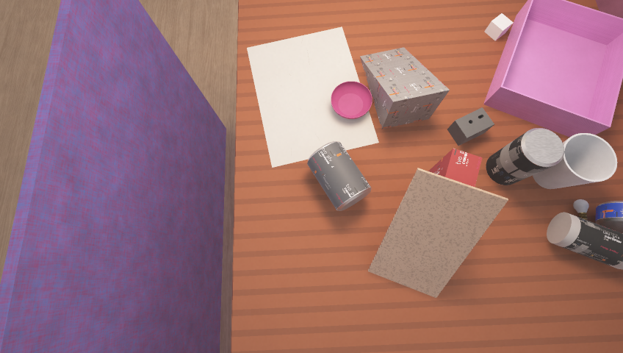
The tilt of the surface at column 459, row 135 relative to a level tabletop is 90°.
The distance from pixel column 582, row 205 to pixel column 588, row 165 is 74 mm.
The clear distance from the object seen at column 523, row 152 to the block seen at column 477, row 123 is 45 mm.
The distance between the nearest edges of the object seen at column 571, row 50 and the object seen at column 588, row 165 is 55 mm.
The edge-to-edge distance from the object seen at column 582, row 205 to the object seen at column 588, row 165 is 32 mm.
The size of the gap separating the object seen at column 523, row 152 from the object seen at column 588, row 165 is 10 mm.
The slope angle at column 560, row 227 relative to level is 90°.
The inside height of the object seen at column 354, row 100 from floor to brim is 21 mm.
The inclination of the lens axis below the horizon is 74°.
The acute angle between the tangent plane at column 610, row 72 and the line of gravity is 0°.
